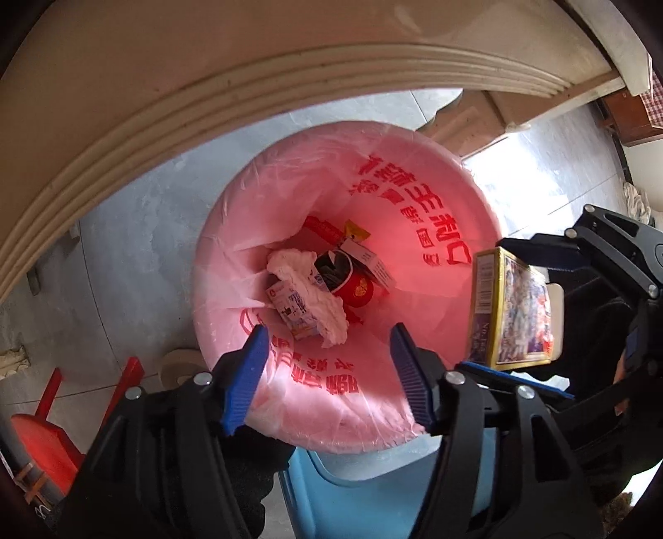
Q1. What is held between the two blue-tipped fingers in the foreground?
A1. Nothing, they are open.

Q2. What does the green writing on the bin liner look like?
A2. The writing on the liner is red, not green, and looks like Chinese characters.

Q3. Along the viewing direction, how far away is the small carton at <290, 309>?
A3. 322 mm.

Q4. Which is closer to where the photo was taken from, the red cup at <356, 286> or the crumpled tissue at <306, 290>?
A4. The crumpled tissue.

Q5. What is the Euclidean distance between the small carton at <290, 309> and the red cup at <356, 286>?
A5. 101 mm.

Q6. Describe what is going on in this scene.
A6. A camera looks down into a bin with a pink plastic liner that has red writing on it and some crumpled tissue and wrappers inside. Black gripper arms with blue tips reach over the bin, and a small colourful box is at the right. Around it are a grey tiled floor, the curved edge of a wooden piece of furniture, a red item and a light blue container.

Q7. Depth estimate for the pink-lined bin at <476, 232>, please.
A7. 207 mm.

